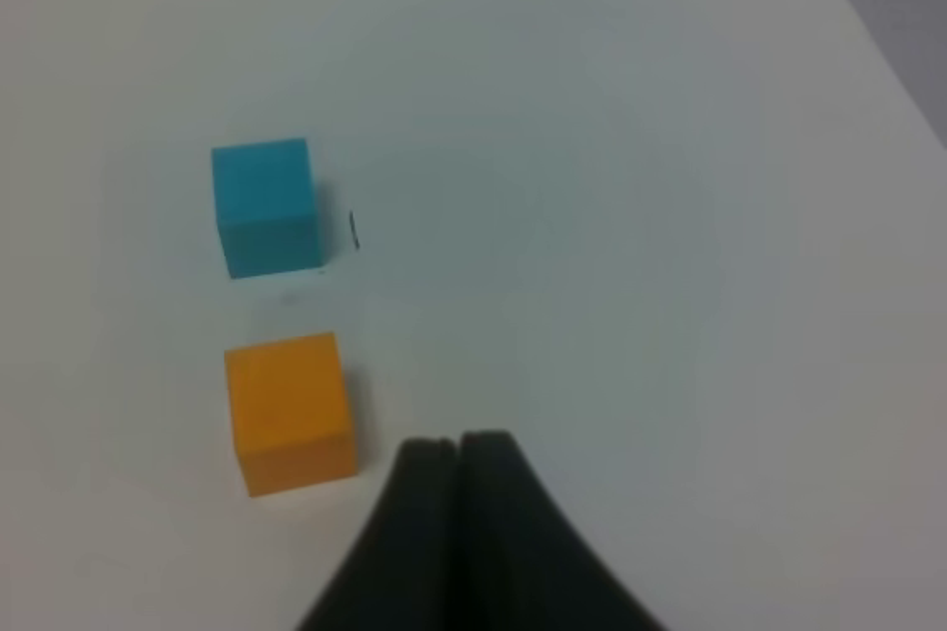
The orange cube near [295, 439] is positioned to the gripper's left.
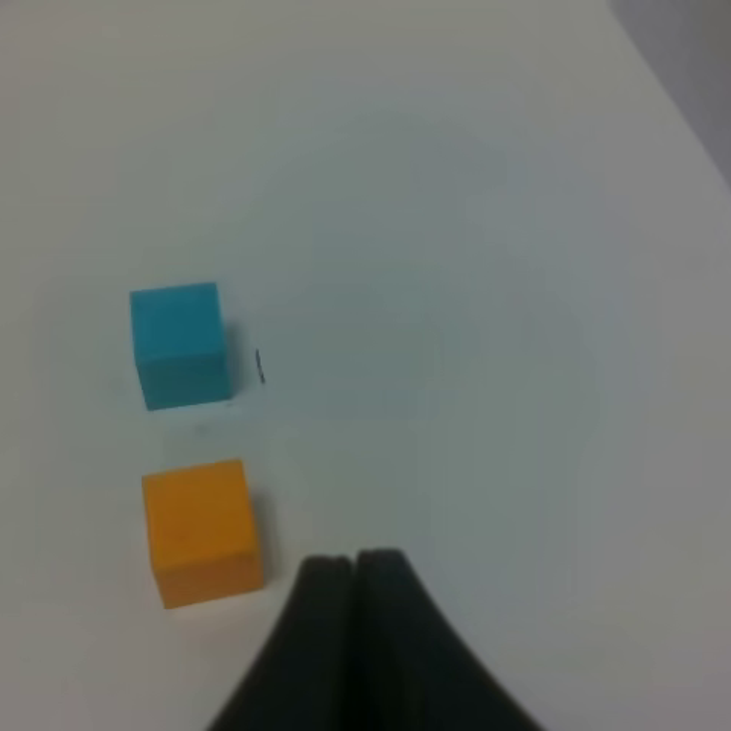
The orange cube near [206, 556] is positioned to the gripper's left.
